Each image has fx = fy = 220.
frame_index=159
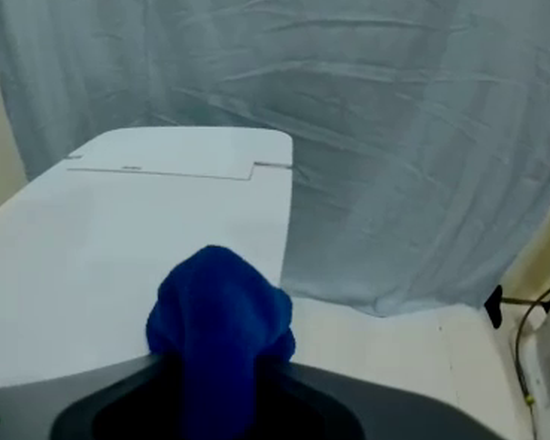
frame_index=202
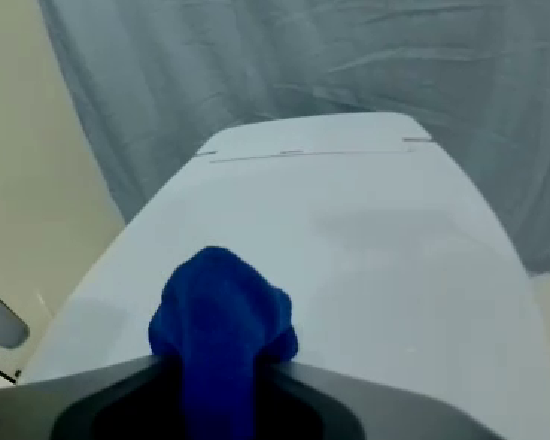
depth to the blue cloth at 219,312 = 90 mm
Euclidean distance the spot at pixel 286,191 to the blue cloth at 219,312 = 182 mm
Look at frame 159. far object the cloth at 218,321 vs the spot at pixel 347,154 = The spot at pixel 347,154
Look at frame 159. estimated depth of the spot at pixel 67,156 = 295 mm
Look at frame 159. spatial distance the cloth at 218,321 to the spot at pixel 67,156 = 438 mm
